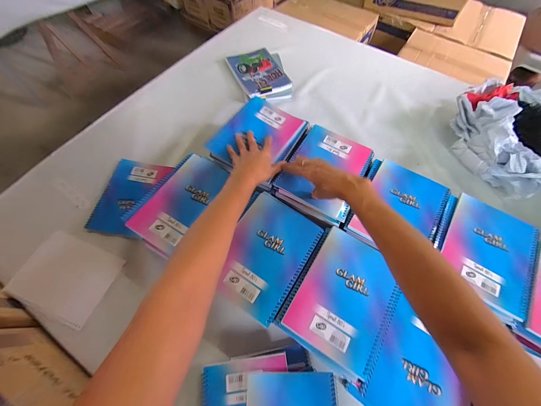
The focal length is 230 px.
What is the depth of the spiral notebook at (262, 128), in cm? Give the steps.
Opposite edges: (270, 104), (227, 166)
True size: about 17.4 cm
Size in pixels = sqrt((270 - 227)^2 + (166 - 104)^2) = 75 px
Distance = focal length * true size / size in pixels = 230 * 17.4 / 75 = 53.4 cm
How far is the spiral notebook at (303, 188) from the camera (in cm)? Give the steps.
Opposite edges: (341, 136), (306, 206)
True size: about 17.4 cm
Size in pixels = sqrt((341 - 306)^2 + (206 - 136)^2) = 78 px
Distance = focal length * true size / size in pixels = 230 * 17.4 / 78 = 51.3 cm
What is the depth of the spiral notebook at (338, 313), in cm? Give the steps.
Opposite edges: (378, 252), (316, 355)
True size: about 20.7 cm
Size in pixels = sqrt((378 - 316)^2 + (355 - 252)^2) = 120 px
Distance = focal length * true size / size in pixels = 230 * 20.7 / 120 = 39.7 cm
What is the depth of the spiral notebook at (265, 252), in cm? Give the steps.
Opposite edges: (294, 209), (239, 306)
True size: about 20.2 cm
Size in pixels = sqrt((294 - 239)^2 + (306 - 209)^2) = 112 px
Distance = focal length * true size / size in pixels = 230 * 20.2 / 112 = 41.5 cm
